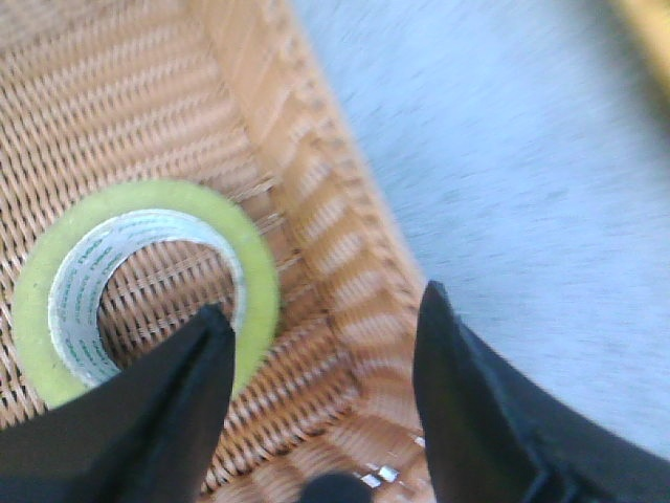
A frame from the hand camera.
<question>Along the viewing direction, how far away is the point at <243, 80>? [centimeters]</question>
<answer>It's 28.3 centimeters away.</answer>
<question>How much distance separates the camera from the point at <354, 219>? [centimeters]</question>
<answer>Close to 24.2 centimeters.</answer>
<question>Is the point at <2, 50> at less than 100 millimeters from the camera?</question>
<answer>No.</answer>
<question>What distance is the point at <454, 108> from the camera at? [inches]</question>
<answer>It's roughly 12.9 inches from the lens.</answer>
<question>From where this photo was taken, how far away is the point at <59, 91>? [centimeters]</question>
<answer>Somewhere near 29.7 centimeters.</answer>
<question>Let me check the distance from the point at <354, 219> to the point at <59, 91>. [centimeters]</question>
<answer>Roughly 19.1 centimeters.</answer>
